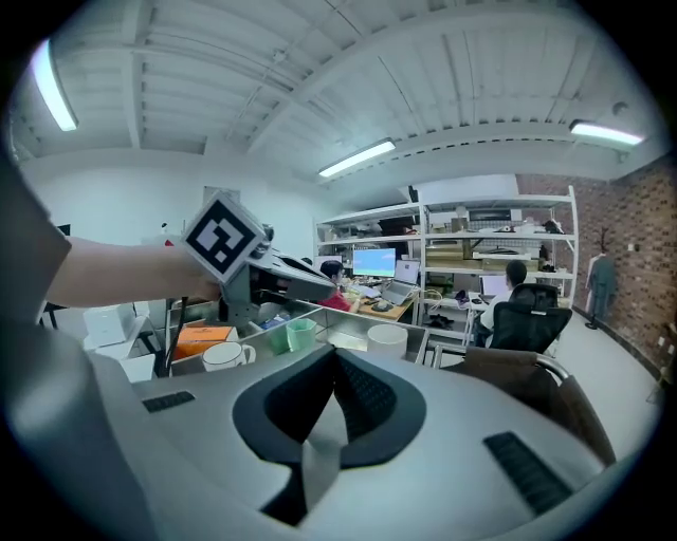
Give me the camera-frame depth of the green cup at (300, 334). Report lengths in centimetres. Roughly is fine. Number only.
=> 34
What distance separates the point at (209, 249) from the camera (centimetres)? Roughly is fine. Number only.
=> 12
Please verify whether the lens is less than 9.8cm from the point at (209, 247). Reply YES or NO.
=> NO
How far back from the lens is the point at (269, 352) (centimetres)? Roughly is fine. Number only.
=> 38
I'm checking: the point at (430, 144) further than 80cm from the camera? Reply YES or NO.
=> YES
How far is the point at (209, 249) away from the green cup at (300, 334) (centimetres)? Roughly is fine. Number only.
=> 28
